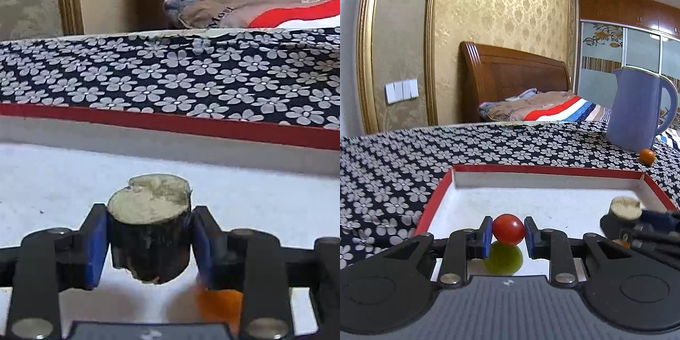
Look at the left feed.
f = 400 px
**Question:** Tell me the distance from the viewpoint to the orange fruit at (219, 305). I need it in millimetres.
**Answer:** approx. 153 millimetres

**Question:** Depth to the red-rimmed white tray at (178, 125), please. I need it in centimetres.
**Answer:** approx. 28.0 centimetres

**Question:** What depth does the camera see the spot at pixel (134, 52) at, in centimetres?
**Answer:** approx. 49.6 centimetres

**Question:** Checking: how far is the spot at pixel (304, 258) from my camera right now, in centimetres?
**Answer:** approx. 9.1 centimetres

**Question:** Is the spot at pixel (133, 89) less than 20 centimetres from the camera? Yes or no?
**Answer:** no

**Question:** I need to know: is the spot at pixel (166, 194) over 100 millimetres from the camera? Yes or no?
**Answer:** yes

